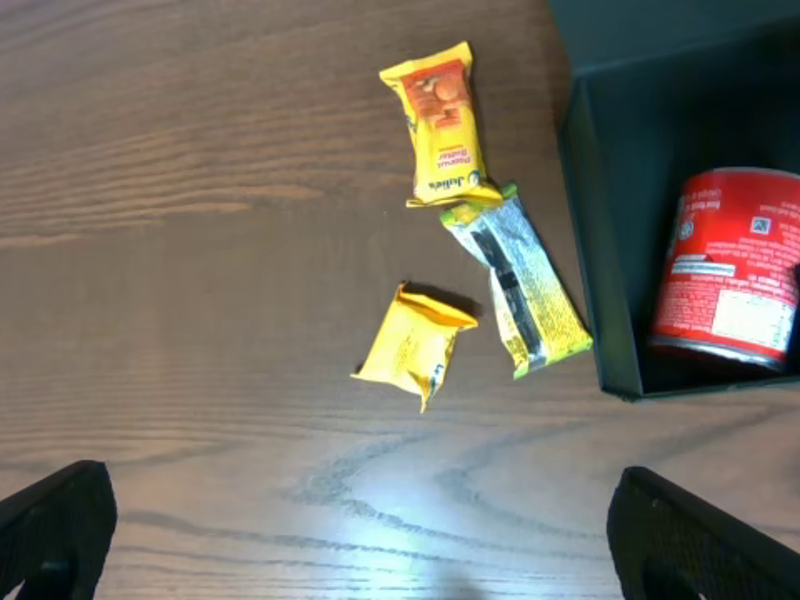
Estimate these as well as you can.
Looking at the fingertips, which is closer: the can or the orange packet near <440, 124>?
Answer:
The can.
Would the small yellow packet near <415, 340> remain out ahead of the end effector after it moves 60 centimetres forward?
Answer:
No.
Lateral offset direction of the small yellow packet near <415, 340> relative to the TCP: left or right?
Answer:
Right.
Estimate how far the green-yellow packet near <529, 285> sits to the left or right of the gripper tips. In centimeters, please. Say it as you would aloud.
Answer:
Right by eleven centimetres.
